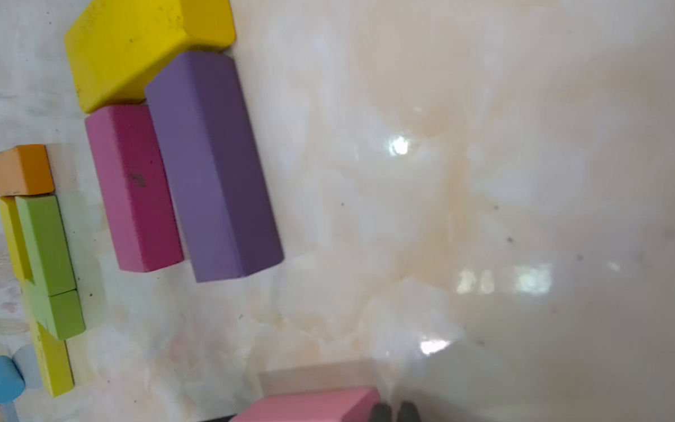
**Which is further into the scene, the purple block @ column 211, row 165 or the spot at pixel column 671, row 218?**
The purple block @ column 211, row 165

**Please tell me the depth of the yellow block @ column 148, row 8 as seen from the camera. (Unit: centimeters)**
12.2 cm

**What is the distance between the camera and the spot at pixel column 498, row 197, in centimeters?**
7.3 cm

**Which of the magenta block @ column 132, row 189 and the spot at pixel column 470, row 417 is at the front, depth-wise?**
The spot at pixel column 470, row 417

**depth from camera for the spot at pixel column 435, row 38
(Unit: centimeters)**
7.7 cm

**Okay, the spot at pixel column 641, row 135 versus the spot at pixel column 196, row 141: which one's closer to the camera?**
The spot at pixel column 641, row 135

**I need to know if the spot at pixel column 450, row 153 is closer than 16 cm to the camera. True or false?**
True

